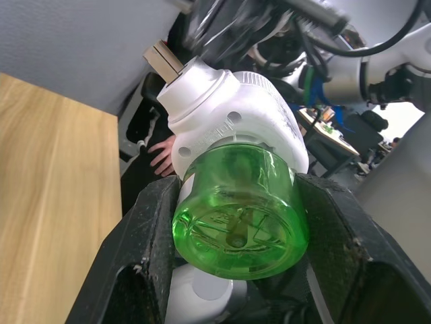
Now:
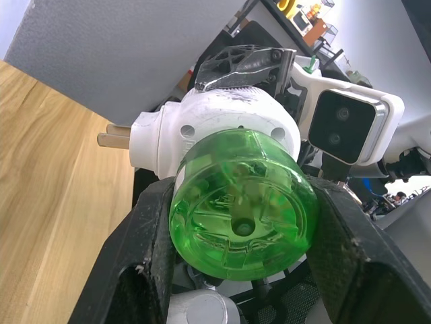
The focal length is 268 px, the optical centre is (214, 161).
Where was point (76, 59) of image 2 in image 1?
[39, 43]
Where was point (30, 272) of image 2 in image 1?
[20, 266]
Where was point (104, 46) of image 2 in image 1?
[66, 25]
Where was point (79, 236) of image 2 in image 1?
[68, 224]
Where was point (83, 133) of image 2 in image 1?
[57, 120]
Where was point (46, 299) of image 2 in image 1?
[42, 290]
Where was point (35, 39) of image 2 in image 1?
out of view
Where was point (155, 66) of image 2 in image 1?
[126, 40]
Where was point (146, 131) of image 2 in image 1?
moved
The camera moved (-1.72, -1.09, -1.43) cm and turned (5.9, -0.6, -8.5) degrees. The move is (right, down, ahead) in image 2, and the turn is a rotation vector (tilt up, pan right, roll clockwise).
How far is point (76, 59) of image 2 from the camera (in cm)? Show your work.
In image 1: (39, 43)
Lens distortion: small
Without the rotation = (39, 43) rotated by (-5.9, 0.6, 8.5) degrees = (67, 52)
Shift in x = 67 - 76 = -9 px, too small to triangulate
Depth by eye ~ 69.6 cm
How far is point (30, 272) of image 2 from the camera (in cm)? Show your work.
In image 1: (20, 266)
Lens distortion: small
Without the rotation = (20, 266) rotated by (-5.9, 0.6, 8.5) degrees = (0, 267)
Shift in x = 0 - 30 = -30 px
Pixels from centre = 0 - 214 = -214 px
Depth = (focal length * move right - pixels from centre * move ahead) / shift = (268 * (-1.72) - (-214) * (-1.43)) / (-30) = (-460.96 - 306.02) / (-30) = -766.98 / (-30) = 25.6 cm
